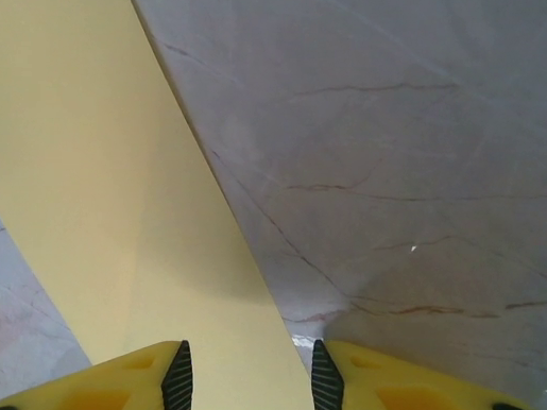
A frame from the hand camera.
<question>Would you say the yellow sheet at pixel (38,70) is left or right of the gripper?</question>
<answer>left</answer>
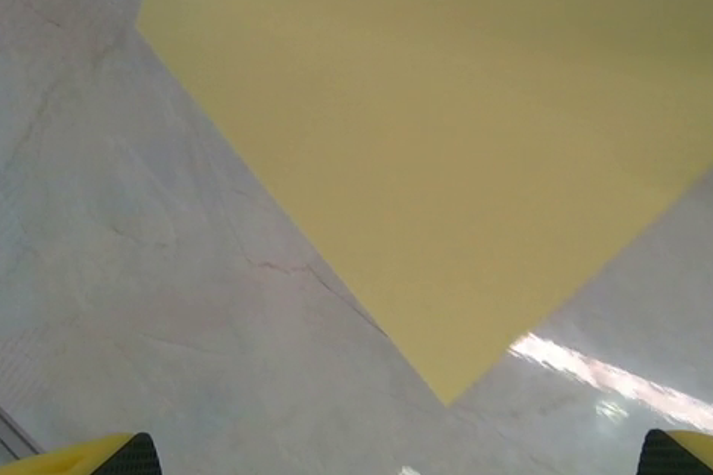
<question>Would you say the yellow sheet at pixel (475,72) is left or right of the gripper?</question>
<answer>right</answer>
